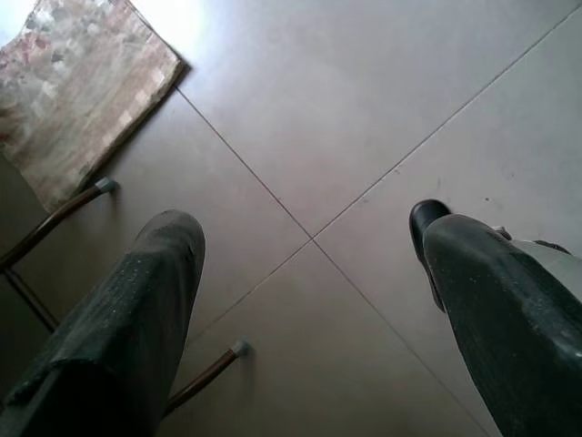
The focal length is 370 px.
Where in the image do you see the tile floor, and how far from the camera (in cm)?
(364, 109), 61.5 cm

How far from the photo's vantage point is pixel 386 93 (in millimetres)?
605

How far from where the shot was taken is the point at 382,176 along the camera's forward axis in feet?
2.061

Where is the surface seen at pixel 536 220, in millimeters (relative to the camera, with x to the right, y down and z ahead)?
(397, 2, 589)

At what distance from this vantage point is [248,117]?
2.148 ft

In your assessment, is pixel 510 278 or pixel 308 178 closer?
pixel 510 278

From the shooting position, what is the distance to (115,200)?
2.429 feet

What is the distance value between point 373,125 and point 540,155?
0.877ft

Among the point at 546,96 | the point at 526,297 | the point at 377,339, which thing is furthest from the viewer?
the point at 377,339

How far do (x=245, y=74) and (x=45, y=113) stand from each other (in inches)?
16.73

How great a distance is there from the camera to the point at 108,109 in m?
0.696

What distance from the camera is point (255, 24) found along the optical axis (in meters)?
0.623

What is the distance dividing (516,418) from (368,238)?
59.2 cm

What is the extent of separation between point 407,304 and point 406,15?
1.592 ft

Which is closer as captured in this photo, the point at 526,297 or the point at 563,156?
the point at 526,297

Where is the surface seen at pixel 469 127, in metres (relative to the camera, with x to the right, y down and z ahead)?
(0.287, -0.151, 0.589)

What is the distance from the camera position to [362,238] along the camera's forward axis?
25.67 inches

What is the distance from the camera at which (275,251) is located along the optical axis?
68.9 centimetres
